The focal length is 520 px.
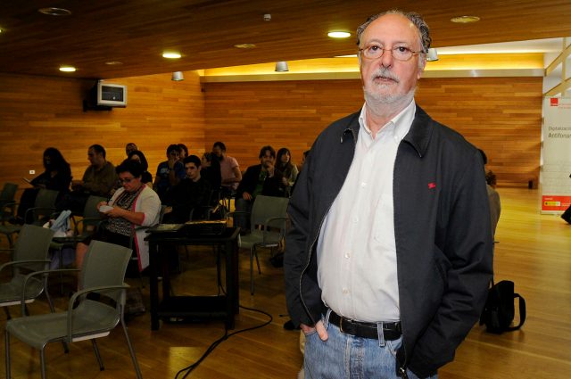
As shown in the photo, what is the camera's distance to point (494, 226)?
14.6 ft

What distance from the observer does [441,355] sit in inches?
57.4

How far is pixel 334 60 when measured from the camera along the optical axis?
47.7 feet

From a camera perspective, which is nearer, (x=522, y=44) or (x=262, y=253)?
(x=262, y=253)

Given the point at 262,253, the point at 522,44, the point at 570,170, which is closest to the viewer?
the point at 262,253

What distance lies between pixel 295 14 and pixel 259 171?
9.76 ft

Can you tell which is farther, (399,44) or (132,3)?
(132,3)

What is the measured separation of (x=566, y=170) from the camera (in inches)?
385

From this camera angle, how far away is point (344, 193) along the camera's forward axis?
1.60 metres

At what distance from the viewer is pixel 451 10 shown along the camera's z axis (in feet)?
14.8

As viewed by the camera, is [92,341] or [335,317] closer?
[335,317]

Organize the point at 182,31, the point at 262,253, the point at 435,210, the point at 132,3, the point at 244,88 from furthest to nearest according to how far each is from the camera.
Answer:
the point at 244,88 → the point at 262,253 → the point at 182,31 → the point at 132,3 → the point at 435,210

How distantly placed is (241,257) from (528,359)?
3.90 metres

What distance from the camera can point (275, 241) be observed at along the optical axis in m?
5.41

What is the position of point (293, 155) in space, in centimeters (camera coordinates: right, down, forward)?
(25, -99, 1507)

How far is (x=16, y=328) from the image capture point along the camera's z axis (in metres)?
2.98

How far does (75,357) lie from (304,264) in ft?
9.19

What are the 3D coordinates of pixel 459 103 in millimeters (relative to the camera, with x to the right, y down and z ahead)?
(4694, -2317, 14031)

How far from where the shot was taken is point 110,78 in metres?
11.0

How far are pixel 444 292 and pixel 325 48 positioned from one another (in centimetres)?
576

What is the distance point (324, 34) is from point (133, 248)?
122 inches

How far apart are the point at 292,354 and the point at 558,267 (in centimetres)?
405

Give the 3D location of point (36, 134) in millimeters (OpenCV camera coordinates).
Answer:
(-4800, -1065, 9984)
